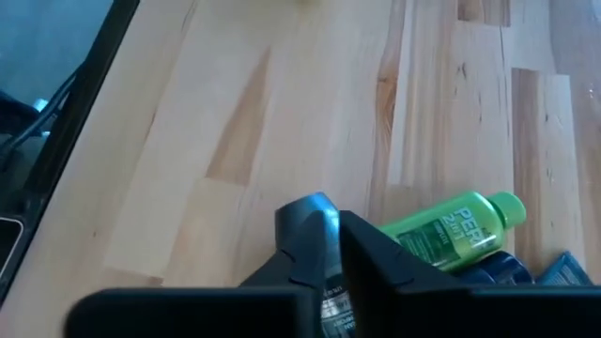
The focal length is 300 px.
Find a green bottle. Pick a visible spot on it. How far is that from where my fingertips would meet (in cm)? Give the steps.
Where the fingertips would meet: at (336, 219), depth ≈ 10.9 cm
Green bottle: at (454, 233), depth ≈ 17.2 cm
Forward = object depth − fingertip depth = 17.2 − 10.9 = 6.3 cm
Right of the fingertips ≈ 7.4 cm
Down from the fingertips ≈ 1.9 cm
Total distance = √(forward² + right² + down²) = √(6.3² + 7.4² + 1.9²) = 9.9 cm
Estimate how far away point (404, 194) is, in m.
0.204
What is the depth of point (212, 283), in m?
0.188
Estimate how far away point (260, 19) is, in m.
0.249
